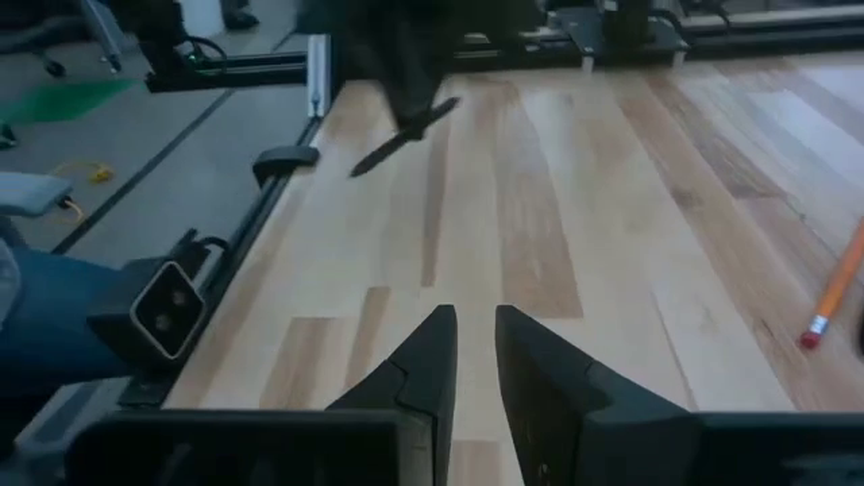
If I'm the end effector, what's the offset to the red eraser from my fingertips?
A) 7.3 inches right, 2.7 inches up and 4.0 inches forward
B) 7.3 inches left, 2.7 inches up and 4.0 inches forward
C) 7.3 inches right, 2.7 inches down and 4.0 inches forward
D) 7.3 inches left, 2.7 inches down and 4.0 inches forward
C

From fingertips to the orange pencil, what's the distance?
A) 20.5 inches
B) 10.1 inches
B

